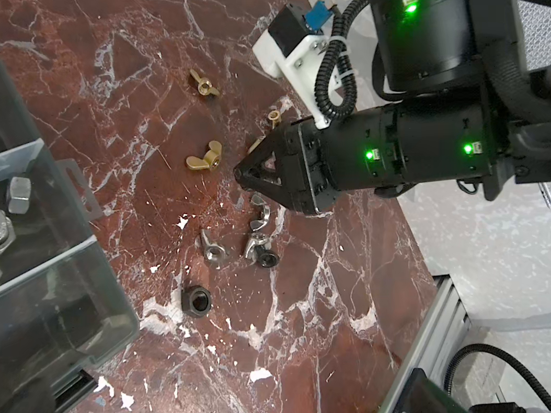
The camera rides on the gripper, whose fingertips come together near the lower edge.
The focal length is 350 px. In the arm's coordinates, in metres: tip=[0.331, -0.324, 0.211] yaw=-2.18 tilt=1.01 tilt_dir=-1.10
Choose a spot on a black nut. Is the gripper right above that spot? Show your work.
Black nut: pixel (197, 300)
Spot straight below the gripper: (74, 376)
Error right in the picture ≈ 0.108 m
Error up in the picture ≈ 0.052 m
Picture right, in the arm's axes = (cos(yaw), sin(yaw)) = (cos(-2.18), sin(-2.18)) = (-0.572, -0.820)
Picture up, in the arm's axes = (-sin(yaw), cos(yaw)) = (0.820, -0.572)
Move = error right * picture right + error up * picture up = 0.108 * (-0.572, -0.820) + 0.052 * (0.820, -0.572) = (-0.019, -0.118) m
Target = tip + move = (0.331, -0.324) + (-0.019, -0.118) = (0.312, -0.442) m
Distance to move = sqrt((-0.019)^2 + (-0.118)^2) = 0.120 m
Lined up (within 0.02 m)? 0.120 >= 0.02, so no
